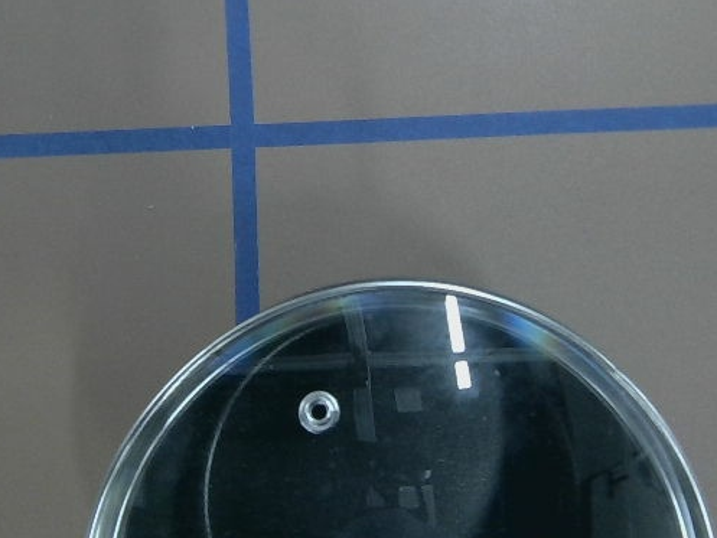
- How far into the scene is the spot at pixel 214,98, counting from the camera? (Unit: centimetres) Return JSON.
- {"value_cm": 28.4}
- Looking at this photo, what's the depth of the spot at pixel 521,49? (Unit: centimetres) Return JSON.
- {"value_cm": 28.5}
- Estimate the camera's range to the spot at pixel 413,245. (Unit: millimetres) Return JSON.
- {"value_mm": 282}
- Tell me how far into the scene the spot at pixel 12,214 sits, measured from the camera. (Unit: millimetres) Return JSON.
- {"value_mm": 282}
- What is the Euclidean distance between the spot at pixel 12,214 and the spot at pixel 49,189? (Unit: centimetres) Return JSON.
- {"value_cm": 1.9}
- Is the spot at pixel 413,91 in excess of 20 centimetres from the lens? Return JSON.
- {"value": true}
